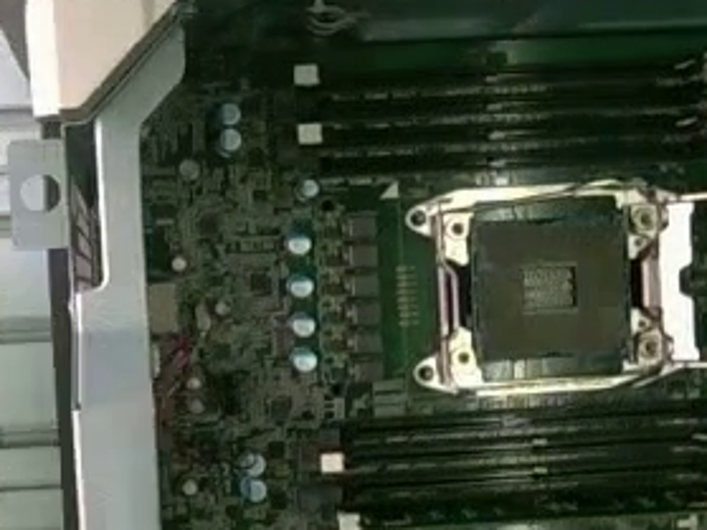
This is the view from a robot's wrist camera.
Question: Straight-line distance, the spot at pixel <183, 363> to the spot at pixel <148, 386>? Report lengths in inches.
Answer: 5.8 in

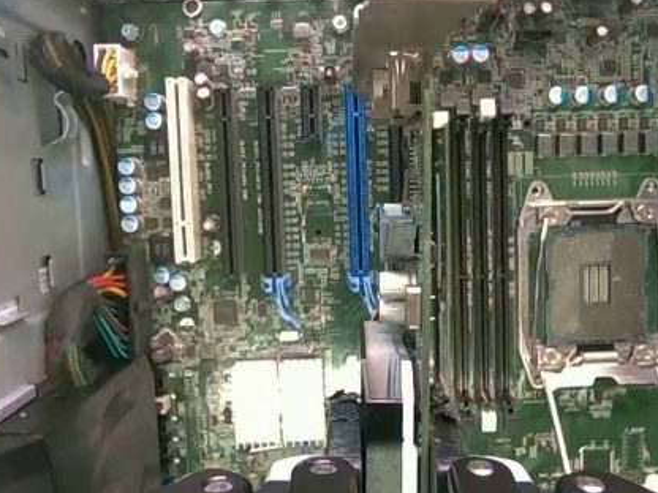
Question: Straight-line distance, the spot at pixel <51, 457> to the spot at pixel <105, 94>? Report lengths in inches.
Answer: 5.6 in

